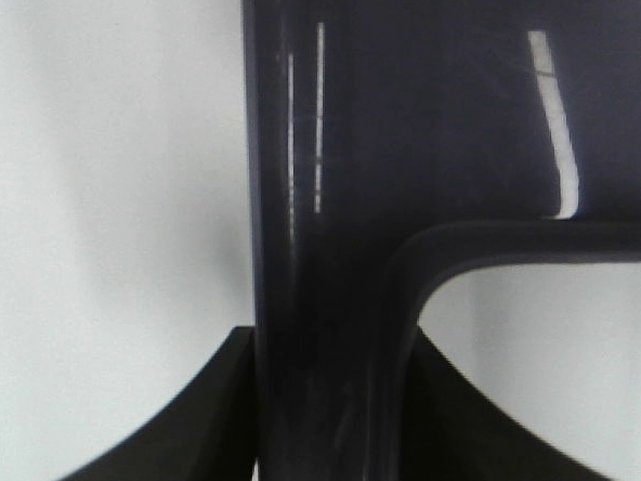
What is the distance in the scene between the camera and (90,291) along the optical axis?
0.17 meters

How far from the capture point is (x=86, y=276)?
0.540 ft

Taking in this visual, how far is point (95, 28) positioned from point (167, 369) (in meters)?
0.10

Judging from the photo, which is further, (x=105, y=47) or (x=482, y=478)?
(x=105, y=47)

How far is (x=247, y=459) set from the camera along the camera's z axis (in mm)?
106

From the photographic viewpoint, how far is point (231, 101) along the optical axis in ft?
0.47

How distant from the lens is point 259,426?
117 mm

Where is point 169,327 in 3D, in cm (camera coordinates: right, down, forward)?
(-4.7, 2.7, 16.9)

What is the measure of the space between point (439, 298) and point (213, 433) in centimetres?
9.8

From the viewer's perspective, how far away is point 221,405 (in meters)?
0.09

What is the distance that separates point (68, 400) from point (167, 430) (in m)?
0.12

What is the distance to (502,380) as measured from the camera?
0.568ft

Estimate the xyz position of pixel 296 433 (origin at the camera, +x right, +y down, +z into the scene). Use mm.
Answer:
(-6, 46, 129)

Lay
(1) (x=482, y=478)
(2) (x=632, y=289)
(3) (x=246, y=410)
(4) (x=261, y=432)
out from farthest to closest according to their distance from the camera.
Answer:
(2) (x=632, y=289), (4) (x=261, y=432), (3) (x=246, y=410), (1) (x=482, y=478)

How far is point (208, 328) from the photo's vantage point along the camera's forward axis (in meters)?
0.17

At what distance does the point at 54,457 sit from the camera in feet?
0.62

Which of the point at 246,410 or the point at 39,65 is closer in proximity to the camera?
the point at 246,410

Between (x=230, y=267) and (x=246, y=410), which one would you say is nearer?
(x=246, y=410)

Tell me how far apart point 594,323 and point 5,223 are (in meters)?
0.18

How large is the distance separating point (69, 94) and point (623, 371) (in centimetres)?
18.2

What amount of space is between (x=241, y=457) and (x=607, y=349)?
0.400 feet

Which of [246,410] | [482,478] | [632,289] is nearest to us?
[482,478]

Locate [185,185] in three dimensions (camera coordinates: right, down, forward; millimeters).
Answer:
(-39, -16, 153)
